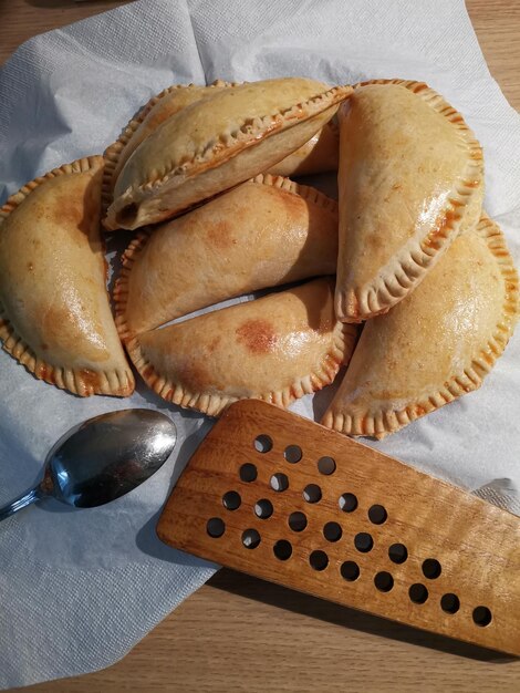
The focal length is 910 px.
The distance between the lens and the baked pastry at <218, 146> is 42.8 cm.
The row of holes at <354, 572> has a depth from the camera of 44.0 cm.
The camera sees point <505, 533> at a depth of 43.8 cm.
